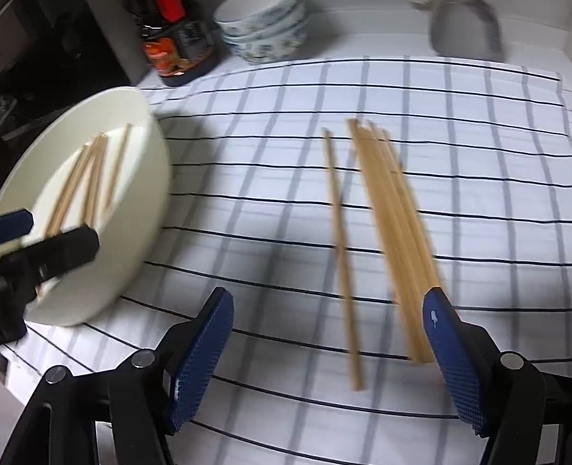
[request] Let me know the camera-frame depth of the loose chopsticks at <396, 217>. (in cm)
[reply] Around 24.8 centimetres.
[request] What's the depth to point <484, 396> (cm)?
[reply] Around 6.1 centimetres.
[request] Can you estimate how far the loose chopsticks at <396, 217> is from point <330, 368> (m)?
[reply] Around 0.126 metres.
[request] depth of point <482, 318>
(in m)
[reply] Around 0.194 metres.
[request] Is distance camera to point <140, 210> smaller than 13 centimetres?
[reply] No.
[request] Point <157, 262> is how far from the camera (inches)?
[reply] Around 11.3 inches.
